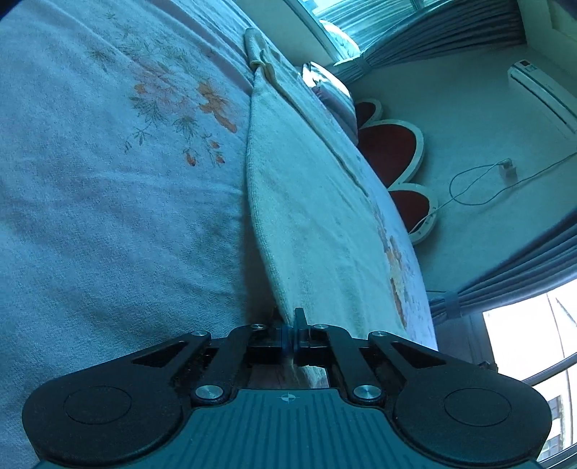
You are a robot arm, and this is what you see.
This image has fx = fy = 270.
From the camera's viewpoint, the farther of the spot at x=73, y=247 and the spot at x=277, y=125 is the spot at x=277, y=125.
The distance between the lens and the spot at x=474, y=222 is 122.4 cm.
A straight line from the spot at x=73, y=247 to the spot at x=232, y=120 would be 17.3 cm long.
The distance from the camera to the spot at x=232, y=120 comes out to 20.8 cm.
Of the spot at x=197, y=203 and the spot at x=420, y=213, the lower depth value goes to the spot at x=197, y=203.
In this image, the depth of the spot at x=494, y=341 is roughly 99.4 cm.
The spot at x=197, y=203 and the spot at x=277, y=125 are 18.1 cm apart.
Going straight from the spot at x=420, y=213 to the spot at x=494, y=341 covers 81.6 cm.
